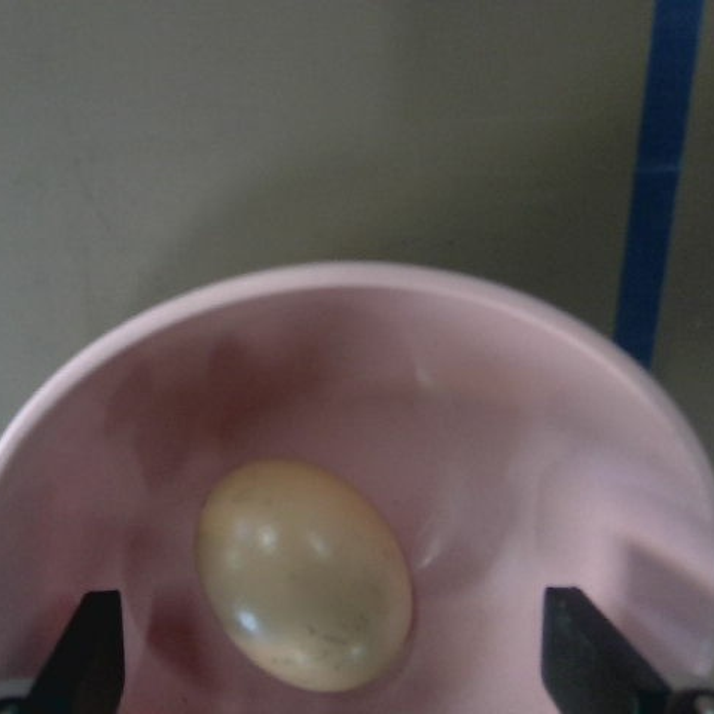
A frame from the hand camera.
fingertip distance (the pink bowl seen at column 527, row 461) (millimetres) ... 57
